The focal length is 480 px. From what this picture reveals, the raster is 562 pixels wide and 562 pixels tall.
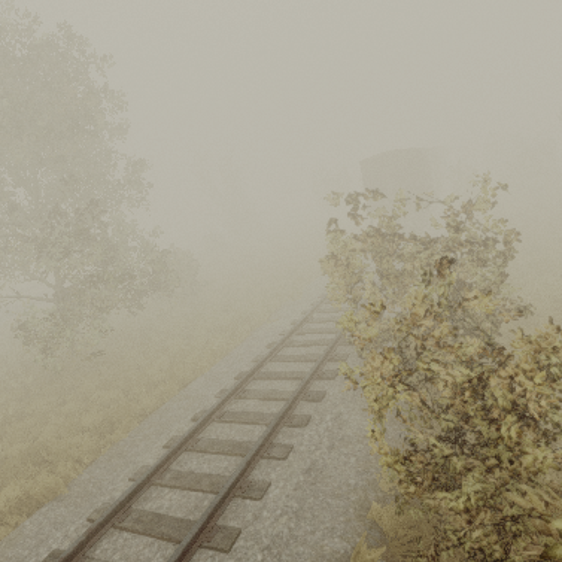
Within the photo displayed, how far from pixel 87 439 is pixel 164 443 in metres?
2.62

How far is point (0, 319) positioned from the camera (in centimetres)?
2887

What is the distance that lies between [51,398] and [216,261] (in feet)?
73.8

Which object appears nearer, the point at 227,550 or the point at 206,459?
the point at 227,550

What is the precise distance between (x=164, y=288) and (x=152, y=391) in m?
6.54

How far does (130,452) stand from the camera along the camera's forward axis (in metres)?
9.37

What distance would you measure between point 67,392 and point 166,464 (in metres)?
7.62

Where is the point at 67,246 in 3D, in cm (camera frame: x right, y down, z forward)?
(-665, -106, 1394)

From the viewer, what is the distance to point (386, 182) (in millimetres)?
30194

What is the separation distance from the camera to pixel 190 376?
531 inches

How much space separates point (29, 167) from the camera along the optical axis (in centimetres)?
1727

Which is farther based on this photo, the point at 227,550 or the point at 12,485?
the point at 12,485

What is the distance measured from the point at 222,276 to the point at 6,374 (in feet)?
46.8

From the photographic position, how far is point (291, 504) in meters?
7.13

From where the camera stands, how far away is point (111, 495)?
774cm

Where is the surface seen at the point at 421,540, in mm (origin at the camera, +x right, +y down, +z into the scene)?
(1501, 2888, 5838)

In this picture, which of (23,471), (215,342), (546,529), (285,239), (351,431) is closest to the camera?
(546,529)

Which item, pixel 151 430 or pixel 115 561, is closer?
pixel 115 561

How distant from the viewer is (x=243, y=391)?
10.9 metres

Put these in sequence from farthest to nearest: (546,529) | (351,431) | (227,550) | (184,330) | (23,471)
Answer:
(184,330) > (23,471) > (351,431) > (227,550) > (546,529)

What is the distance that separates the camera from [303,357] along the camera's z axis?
12.4 metres

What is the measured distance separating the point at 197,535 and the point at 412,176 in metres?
26.6
